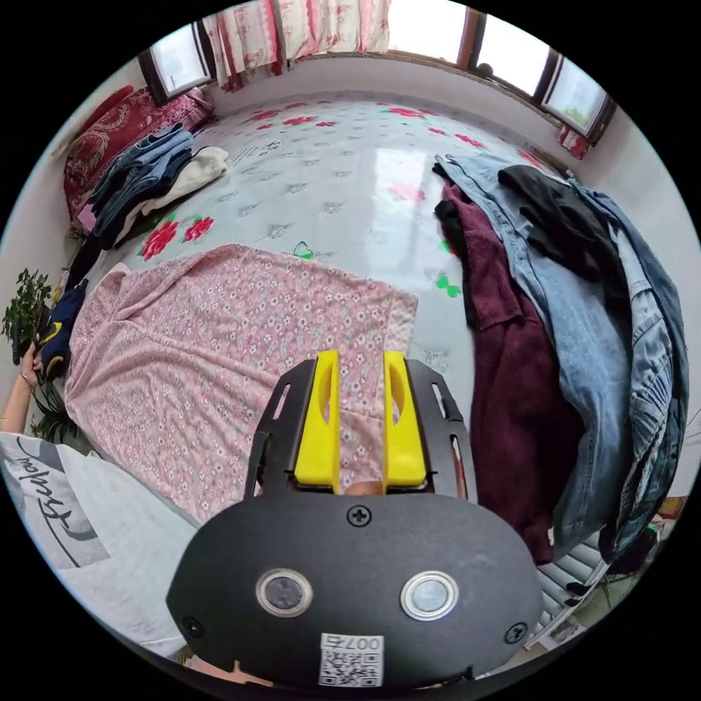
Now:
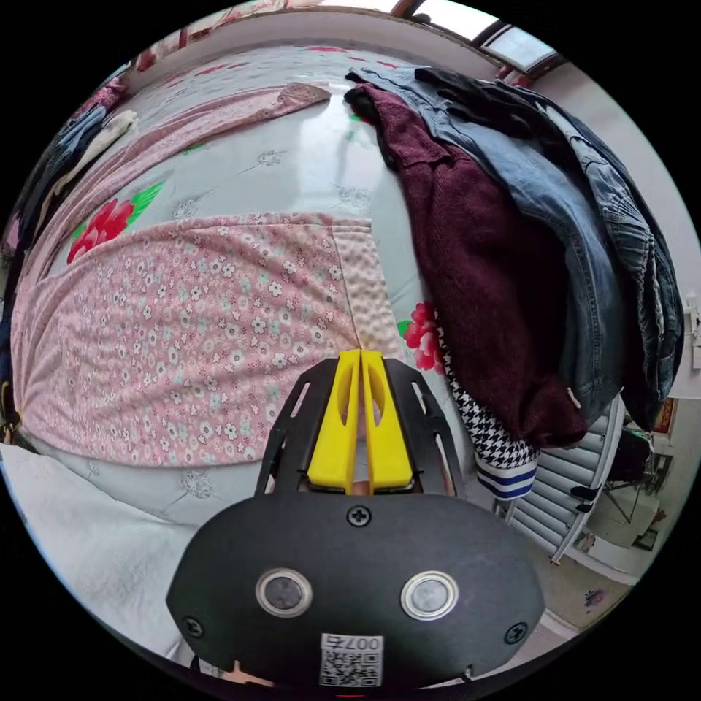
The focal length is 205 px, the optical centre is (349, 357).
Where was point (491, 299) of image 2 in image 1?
[514, 463]
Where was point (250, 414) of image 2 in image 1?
hidden
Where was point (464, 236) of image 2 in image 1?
[511, 408]
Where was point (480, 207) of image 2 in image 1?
[532, 381]
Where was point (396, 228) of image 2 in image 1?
[462, 393]
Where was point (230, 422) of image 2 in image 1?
hidden
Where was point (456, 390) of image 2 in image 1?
hidden
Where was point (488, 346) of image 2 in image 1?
[501, 494]
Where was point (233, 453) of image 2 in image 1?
hidden
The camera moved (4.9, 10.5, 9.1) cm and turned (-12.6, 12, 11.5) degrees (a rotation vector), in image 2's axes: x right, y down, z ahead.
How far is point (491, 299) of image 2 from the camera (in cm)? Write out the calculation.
In image 1: (514, 463)
Lens distortion: too large to triangulate
Estimated depth ~ 17.1 cm
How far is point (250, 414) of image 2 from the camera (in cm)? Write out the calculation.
In image 1: hidden, so can't triangulate
Estimated depth ~ 15.9 cm
